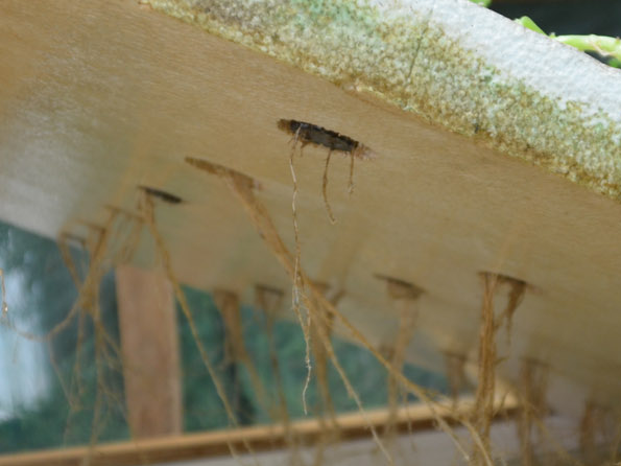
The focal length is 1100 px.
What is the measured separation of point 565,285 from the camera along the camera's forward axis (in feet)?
5.24

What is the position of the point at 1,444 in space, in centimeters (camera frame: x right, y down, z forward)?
(-123, 84, 435)

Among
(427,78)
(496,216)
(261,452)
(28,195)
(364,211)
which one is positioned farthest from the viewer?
(261,452)

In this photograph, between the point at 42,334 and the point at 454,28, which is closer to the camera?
the point at 454,28

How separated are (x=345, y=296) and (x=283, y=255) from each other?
1.19 meters

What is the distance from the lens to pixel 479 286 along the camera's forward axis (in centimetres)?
183

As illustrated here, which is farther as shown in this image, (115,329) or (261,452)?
(115,329)

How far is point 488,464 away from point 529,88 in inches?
22.6

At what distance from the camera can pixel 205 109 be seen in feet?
3.88

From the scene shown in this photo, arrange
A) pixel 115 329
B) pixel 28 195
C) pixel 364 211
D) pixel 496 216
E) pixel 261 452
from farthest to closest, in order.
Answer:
pixel 115 329 > pixel 261 452 > pixel 28 195 > pixel 364 211 > pixel 496 216

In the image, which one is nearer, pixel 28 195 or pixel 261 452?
pixel 28 195

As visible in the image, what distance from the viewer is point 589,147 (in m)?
0.91

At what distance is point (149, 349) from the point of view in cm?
398

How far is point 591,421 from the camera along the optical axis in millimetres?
3090

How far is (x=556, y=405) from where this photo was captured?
11.2 ft

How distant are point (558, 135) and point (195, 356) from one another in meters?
3.94

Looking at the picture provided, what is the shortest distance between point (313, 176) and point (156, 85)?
261 millimetres

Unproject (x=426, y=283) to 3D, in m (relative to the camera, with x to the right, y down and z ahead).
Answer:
(0.21, 0.09, 2.04)

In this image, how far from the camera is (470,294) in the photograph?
198 centimetres

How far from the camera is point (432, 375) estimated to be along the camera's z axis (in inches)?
182

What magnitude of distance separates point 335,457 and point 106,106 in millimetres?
1990

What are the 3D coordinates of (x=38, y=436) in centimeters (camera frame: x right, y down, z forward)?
(-109, 81, 440)

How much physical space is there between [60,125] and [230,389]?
3.22 m
